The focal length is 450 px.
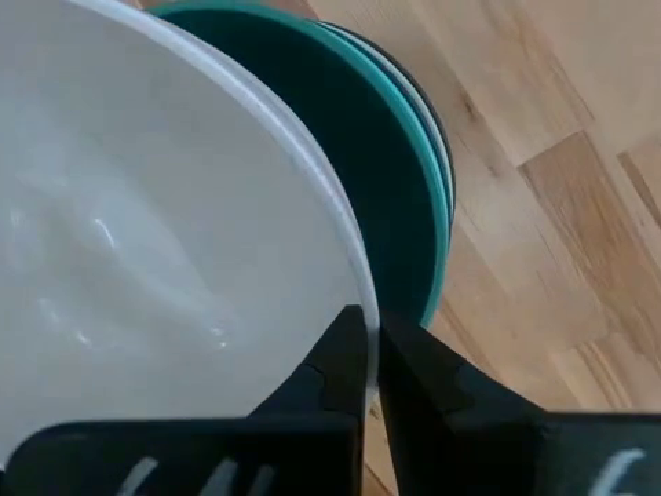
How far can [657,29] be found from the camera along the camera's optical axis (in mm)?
209

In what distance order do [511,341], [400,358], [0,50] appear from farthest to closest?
[511,341] > [0,50] > [400,358]

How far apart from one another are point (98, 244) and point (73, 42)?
6.7 cm

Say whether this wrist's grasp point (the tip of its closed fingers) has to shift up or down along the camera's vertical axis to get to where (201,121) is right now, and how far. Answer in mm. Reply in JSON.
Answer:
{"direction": "up", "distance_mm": 52}

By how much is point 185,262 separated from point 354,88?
0.255ft

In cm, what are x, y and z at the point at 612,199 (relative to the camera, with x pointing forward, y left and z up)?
(24.3, -15.3, 2.7)

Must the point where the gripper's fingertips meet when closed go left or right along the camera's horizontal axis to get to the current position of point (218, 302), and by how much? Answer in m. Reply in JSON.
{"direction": "left", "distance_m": 0.048}

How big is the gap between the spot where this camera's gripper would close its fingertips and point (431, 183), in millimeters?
56

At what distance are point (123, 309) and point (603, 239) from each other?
247 millimetres

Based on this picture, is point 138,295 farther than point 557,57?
No

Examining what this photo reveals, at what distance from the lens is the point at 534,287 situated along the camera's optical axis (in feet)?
0.904

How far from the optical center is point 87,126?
5.03 inches

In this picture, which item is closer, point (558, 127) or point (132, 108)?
point (132, 108)

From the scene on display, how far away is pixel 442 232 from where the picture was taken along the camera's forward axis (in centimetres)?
15.0

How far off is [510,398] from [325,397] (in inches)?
1.03

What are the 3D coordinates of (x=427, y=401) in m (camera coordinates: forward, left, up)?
(0.065, -0.014, -0.022)

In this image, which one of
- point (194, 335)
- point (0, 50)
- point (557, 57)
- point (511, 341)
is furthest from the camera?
point (511, 341)

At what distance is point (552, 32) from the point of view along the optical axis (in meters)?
0.223

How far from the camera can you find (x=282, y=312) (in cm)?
13.6

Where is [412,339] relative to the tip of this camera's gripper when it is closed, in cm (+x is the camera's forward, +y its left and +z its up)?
(-2.4, -0.5, 0.2)

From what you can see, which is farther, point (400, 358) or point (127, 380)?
point (127, 380)

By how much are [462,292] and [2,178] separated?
0.814ft

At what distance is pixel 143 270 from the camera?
15.1cm

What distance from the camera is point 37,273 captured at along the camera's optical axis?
15.0 cm

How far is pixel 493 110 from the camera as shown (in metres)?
0.245

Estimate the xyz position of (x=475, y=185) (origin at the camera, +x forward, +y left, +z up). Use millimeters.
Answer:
(263, -85, 37)

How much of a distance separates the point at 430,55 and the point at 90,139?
0.184 meters
